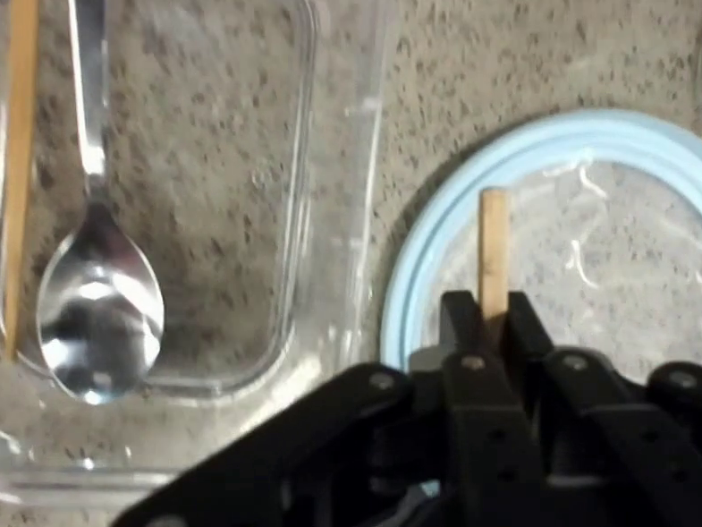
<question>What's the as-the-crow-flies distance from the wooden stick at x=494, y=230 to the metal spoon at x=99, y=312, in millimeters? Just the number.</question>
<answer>137</answer>
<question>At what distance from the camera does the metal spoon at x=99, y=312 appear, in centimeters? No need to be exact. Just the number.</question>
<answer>22</answer>
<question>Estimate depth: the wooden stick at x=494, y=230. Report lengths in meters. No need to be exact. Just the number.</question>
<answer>0.16</answer>
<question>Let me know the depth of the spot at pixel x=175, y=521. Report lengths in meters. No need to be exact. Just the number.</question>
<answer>0.09</answer>
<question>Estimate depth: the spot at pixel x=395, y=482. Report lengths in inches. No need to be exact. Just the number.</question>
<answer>5</answer>
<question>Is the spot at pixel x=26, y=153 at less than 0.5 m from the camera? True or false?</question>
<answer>True.</answer>
